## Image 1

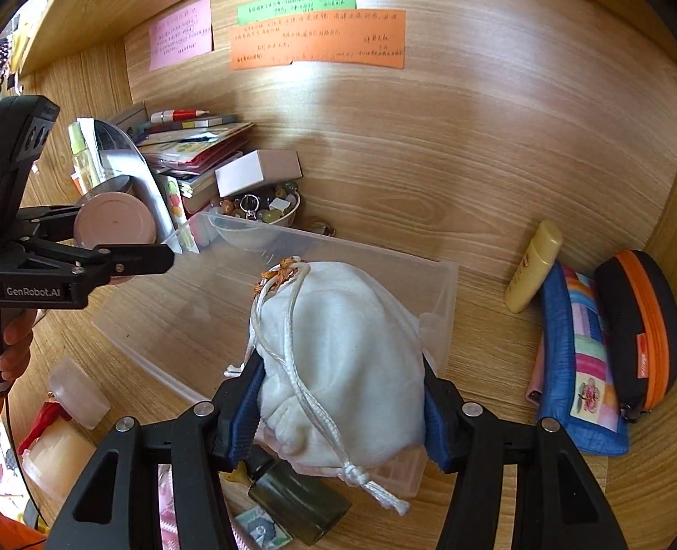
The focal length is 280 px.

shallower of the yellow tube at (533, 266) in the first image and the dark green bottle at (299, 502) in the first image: The dark green bottle
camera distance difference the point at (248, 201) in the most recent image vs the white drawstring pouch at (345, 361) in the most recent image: 21.0cm
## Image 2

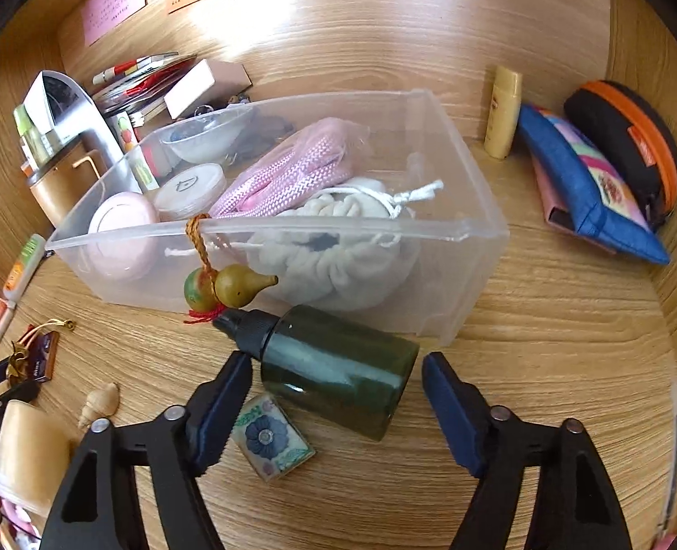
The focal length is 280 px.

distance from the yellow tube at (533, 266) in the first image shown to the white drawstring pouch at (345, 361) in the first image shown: 23.8cm
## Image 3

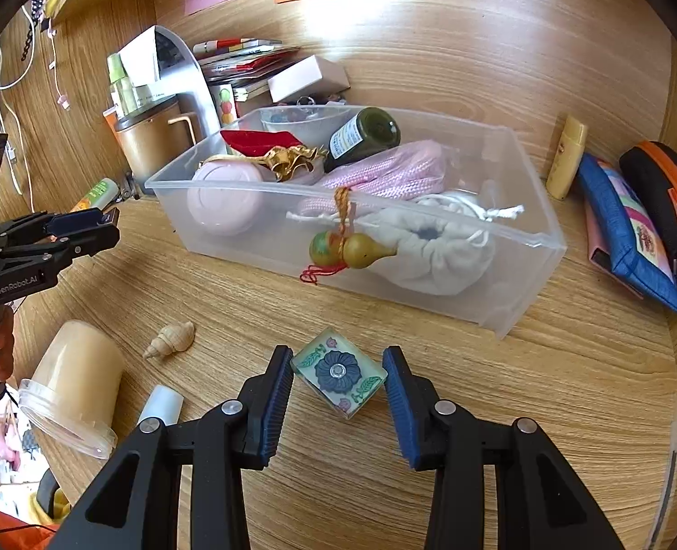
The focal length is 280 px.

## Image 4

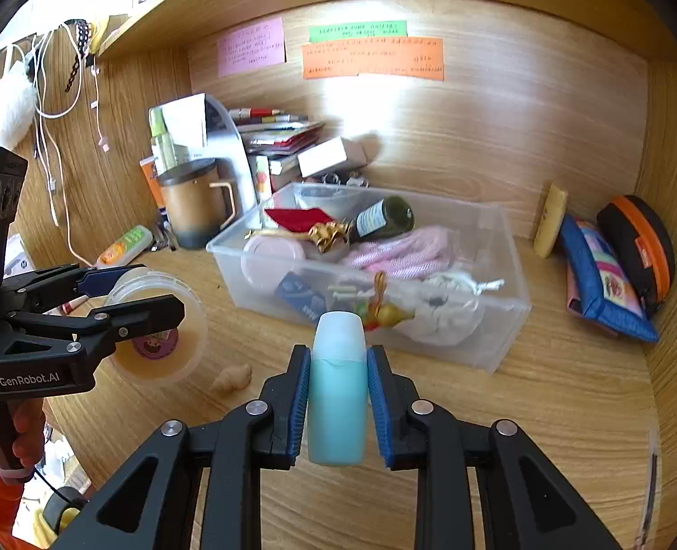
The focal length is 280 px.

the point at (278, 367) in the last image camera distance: 21.7cm
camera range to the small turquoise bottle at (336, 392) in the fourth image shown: 10.4cm
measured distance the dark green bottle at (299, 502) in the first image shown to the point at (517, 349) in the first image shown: 24.1cm
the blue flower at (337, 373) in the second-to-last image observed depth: 11.1cm
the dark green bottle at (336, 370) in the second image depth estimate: 9.6cm
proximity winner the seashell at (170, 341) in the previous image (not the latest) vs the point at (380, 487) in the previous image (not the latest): The point at (380, 487) in the previous image (not the latest)
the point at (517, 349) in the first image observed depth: 23.6cm
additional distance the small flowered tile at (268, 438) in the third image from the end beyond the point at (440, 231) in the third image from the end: 2.2cm
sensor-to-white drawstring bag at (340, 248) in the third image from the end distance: 9.0cm
